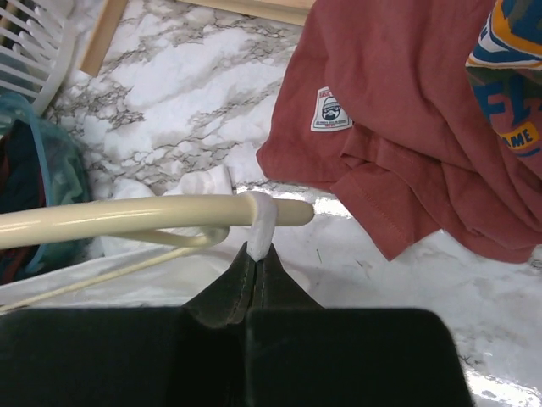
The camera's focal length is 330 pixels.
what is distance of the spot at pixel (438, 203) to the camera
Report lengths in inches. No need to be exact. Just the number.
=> 10
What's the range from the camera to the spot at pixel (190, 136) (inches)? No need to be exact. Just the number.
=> 15
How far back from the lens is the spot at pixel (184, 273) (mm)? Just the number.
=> 326
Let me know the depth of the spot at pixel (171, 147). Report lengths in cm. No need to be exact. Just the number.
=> 40
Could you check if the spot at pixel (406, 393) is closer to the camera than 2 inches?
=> Yes
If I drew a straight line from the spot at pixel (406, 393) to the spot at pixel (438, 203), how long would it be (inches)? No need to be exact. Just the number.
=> 10
